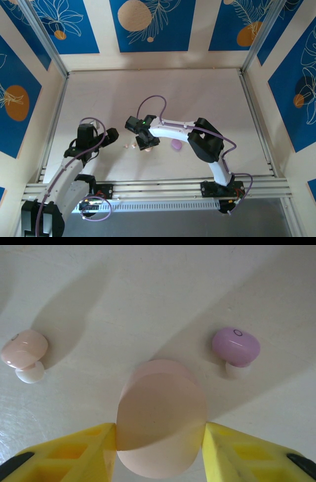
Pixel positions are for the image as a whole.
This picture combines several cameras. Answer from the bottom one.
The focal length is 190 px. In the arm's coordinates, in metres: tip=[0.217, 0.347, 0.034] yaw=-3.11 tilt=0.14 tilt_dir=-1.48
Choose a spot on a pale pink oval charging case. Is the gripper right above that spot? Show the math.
Pale pink oval charging case: at (160, 413)
Going straight down, the gripper lands at: (159, 433)
Offset right in the picture: about 0.000 m
Offset up in the picture: about 0.017 m
Picture right, in the arm's axes = (cos(yaw), sin(yaw)) = (cos(-3.11), sin(-3.11)) = (-1.000, -0.032)
Picture up, in the arm's axes = (-sin(yaw), cos(yaw)) = (0.032, -1.000)
Move = offset right * picture right + offset up * picture up = 0.000 * (-1.000, -0.032) + 0.017 * (0.032, -1.000) = (0.001, -0.017) m
Goal = tip + move = (0.217, 0.347) + (0.001, -0.017) = (0.218, 0.330) m
Distance to move = sqrt(0.001^2 + (-0.017)^2) = 0.017 m
Lined up (within 0.02 m)? 0.017 < 0.02, so yes
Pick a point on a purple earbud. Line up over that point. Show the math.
Purple earbud: at (235, 346)
Going straight down, the gripper lands at: (159, 433)
Offset right in the picture: about 0.032 m
Offset up in the picture: about 0.042 m
Picture right, in the arm's axes = (cos(yaw), sin(yaw)) = (cos(-3.11), sin(-3.11)) = (-1.000, -0.032)
Picture up, in the arm's axes = (-sin(yaw), cos(yaw)) = (0.032, -1.000)
Move = offset right * picture right + offset up * picture up = 0.032 * (-1.000, -0.032) + 0.042 * (0.032, -1.000) = (-0.031, -0.043) m
Goal = tip + move = (0.217, 0.347) + (-0.031, -0.043) = (0.186, 0.304) m
Distance to move = sqrt((-0.031)^2 + (-0.043)^2) = 0.053 m
Lined up to begin with (within 0.02 m)? 0.053 >= 0.02, so no
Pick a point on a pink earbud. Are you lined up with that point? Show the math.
Pink earbud: at (24, 349)
Going straight down, the gripper lands at: (159, 433)
Offset right in the picture: about -0.062 m
Offset up in the picture: about 0.040 m
Picture right, in the arm's axes = (cos(yaw), sin(yaw)) = (cos(-3.11), sin(-3.11)) = (-1.000, -0.032)
Picture up, in the arm's axes = (-sin(yaw), cos(yaw)) = (0.032, -1.000)
Move = offset right * picture right + offset up * picture up = -0.062 * (-1.000, -0.032) + 0.040 * (0.032, -1.000) = (0.063, -0.038) m
Goal = tip + move = (0.217, 0.347) + (0.063, -0.038) = (0.280, 0.309) m
Distance to move = sqrt(0.063^2 + (-0.038)^2) = 0.074 m
Lined up (within 0.02 m)? 0.074 >= 0.02, so no
